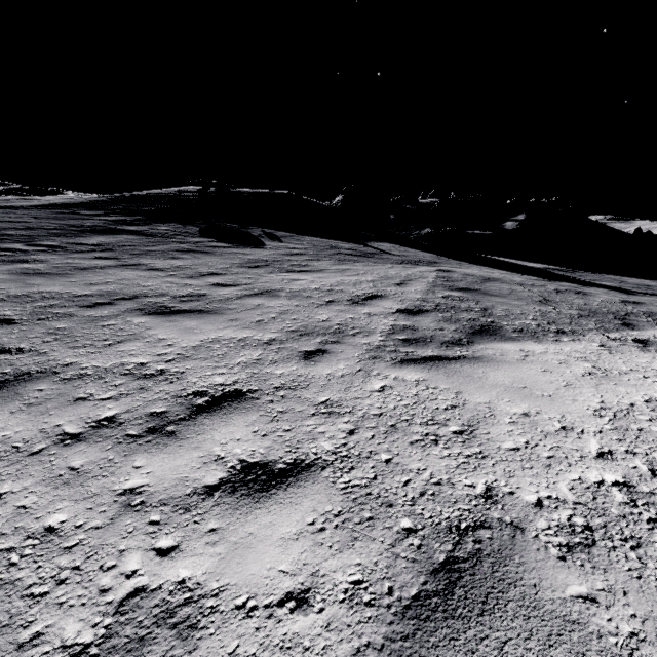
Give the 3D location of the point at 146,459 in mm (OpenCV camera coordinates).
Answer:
(-1216, 873, 2191)

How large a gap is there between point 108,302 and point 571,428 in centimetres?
660

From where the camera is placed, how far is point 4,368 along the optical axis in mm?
3447

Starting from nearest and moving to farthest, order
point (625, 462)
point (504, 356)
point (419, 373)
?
point (625, 462) → point (419, 373) → point (504, 356)

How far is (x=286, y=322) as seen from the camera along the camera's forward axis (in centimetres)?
497

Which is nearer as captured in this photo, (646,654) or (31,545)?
(646,654)

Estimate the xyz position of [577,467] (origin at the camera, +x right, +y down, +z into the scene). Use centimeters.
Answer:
(153, 85, 202)

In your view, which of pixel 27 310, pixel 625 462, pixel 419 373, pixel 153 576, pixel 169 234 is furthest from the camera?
pixel 169 234

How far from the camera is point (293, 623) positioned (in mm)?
1279

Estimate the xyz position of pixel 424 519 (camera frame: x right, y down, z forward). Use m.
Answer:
(0.50, 0.99, 1.70)

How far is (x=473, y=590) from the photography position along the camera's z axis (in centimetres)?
137

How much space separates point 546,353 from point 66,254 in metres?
11.1

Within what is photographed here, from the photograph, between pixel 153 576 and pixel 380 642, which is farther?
pixel 153 576

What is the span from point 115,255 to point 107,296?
4011 mm

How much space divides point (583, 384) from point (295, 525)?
2881 mm

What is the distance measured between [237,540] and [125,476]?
917 millimetres

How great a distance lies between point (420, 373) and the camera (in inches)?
133

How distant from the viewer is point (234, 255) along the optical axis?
34.2 feet

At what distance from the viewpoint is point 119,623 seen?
51.3 inches

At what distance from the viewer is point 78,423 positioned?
2.56 metres

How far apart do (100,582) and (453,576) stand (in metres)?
1.55

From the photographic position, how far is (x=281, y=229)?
1686 centimetres
